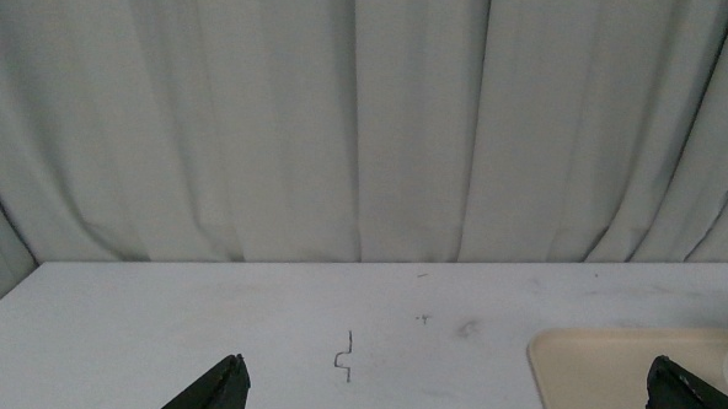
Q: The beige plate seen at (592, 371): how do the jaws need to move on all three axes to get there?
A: right by 17.6 cm, down by 25.0 cm, forward by 26.1 cm
